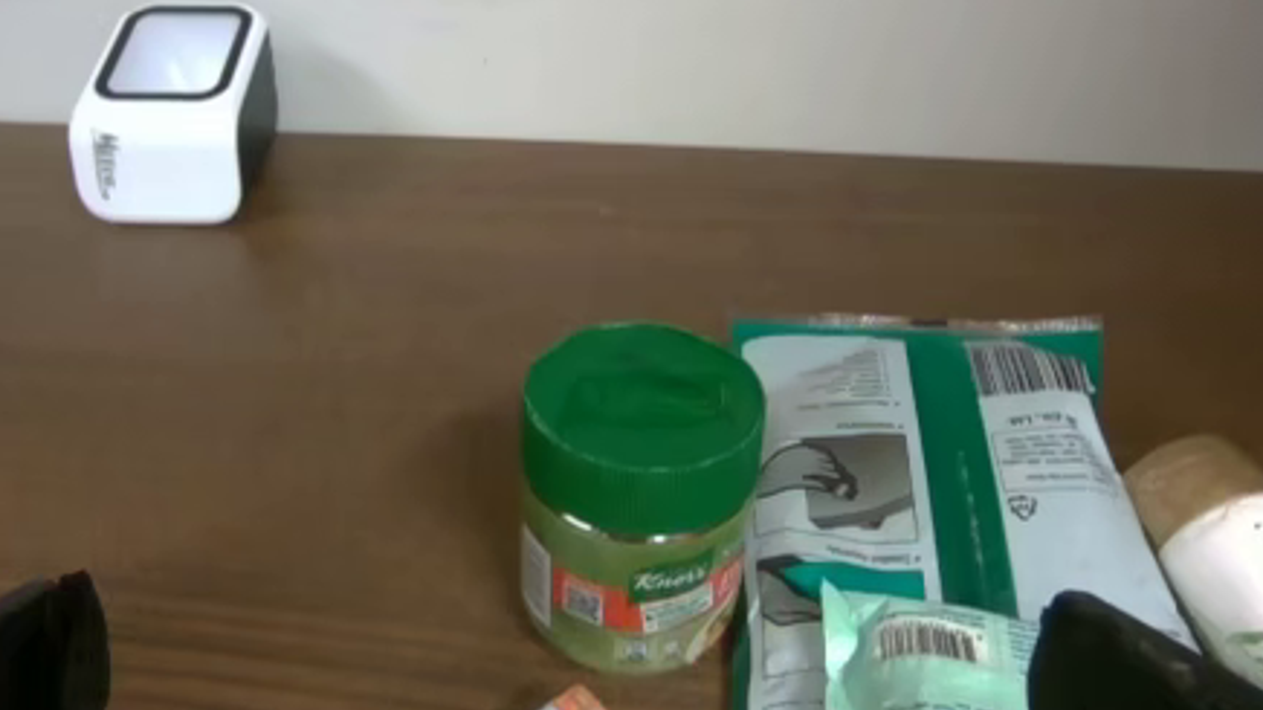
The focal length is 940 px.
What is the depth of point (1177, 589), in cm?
27.5
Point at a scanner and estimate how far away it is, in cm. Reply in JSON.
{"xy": [172, 111], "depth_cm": 49.3}
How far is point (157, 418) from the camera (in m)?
0.372
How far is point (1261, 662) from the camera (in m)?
0.246
